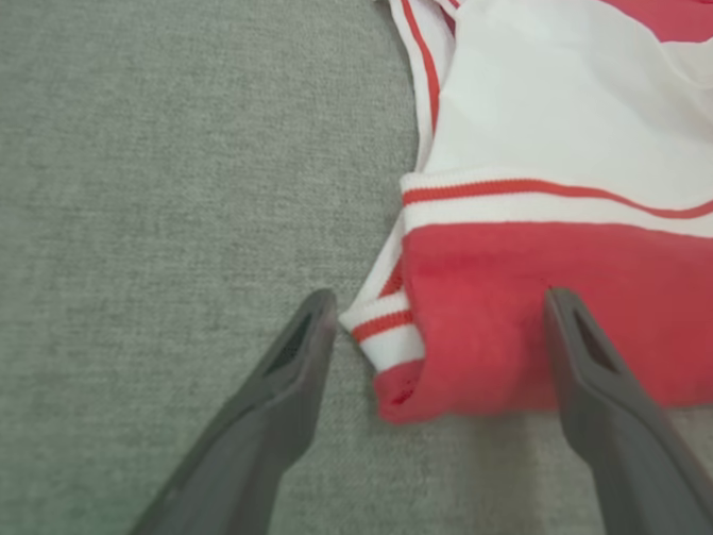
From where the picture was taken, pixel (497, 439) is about one hundred four millimetres away.
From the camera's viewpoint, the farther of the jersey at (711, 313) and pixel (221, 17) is pixel (221, 17).
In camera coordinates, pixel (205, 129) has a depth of one hundred forty millimetres.
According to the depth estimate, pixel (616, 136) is one hundred fifty-six millimetres from the camera.
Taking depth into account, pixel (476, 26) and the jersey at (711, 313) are one hundred twenty-two millimetres apart.
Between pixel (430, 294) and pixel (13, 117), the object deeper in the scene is pixel (13, 117).
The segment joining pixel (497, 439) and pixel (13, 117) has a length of one hundred thirty-four millimetres.
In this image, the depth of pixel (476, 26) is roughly one hundred seventy-seven millimetres.
